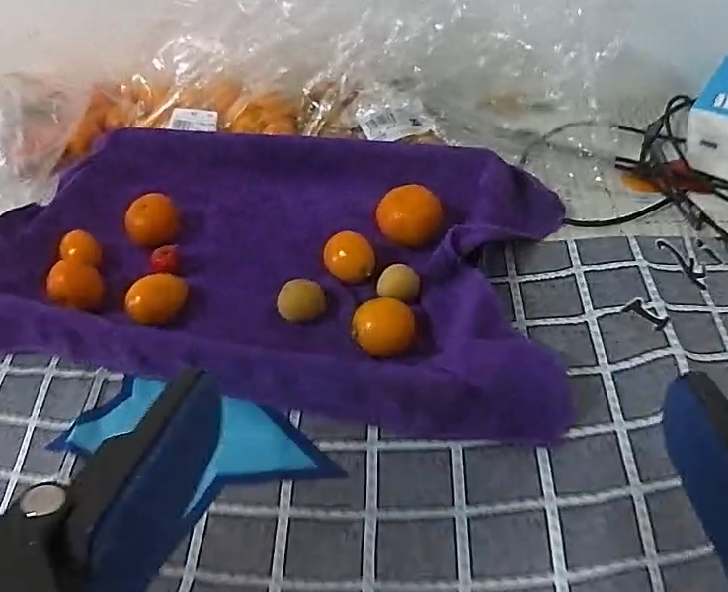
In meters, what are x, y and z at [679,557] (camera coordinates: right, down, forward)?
(0.137, 0.125, 0.232)

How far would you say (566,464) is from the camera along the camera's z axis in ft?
0.926

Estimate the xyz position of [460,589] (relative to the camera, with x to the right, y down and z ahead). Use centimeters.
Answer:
(3.9, 13.2, 24.6)

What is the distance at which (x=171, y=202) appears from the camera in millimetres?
423

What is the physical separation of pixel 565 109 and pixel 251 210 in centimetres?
27.1

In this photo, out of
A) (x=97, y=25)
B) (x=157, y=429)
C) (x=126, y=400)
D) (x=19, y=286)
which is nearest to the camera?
(x=157, y=429)

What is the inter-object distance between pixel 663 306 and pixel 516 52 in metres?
0.248

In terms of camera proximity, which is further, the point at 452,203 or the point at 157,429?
the point at 452,203

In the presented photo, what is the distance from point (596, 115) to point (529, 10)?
0.356ft

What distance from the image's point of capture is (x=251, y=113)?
500 millimetres

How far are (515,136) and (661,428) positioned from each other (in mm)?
271

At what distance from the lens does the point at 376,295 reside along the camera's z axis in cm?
37.2

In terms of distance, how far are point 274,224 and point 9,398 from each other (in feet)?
0.736

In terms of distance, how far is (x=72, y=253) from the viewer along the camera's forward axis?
0.393 meters

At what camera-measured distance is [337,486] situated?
293mm

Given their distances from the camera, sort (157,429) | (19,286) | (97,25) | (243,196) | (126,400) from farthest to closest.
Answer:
(97,25) > (243,196) > (19,286) > (126,400) > (157,429)

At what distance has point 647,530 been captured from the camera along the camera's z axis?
247mm

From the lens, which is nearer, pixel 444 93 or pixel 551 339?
pixel 551 339

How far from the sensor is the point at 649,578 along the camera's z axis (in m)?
0.230

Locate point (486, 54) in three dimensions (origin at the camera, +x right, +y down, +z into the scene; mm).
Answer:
(98, -196, 463)

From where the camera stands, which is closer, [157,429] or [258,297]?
[157,429]

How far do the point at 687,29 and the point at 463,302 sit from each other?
0.393 meters

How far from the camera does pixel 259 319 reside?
36.8cm
